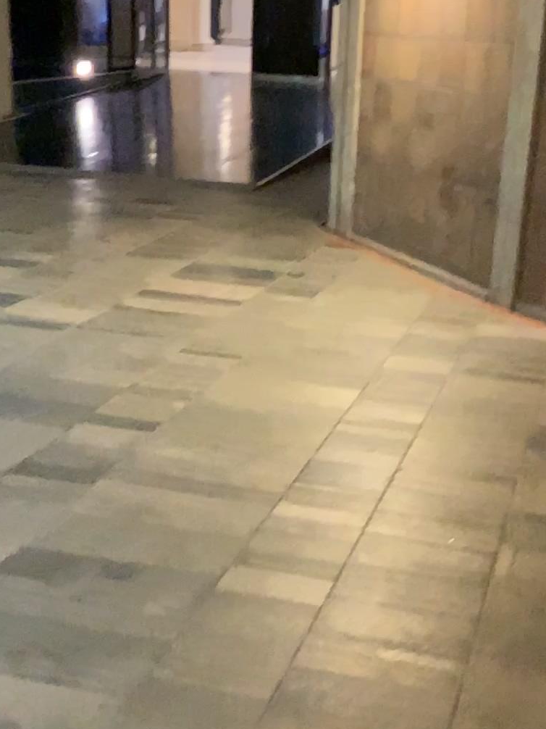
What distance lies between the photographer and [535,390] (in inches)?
194

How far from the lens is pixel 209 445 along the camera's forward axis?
414cm

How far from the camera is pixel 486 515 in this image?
3.68 meters

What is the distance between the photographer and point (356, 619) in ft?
9.93

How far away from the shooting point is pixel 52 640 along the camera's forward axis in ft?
9.38

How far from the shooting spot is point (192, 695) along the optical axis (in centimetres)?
266

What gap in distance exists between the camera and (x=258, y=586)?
3.17m

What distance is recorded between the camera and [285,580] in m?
3.21
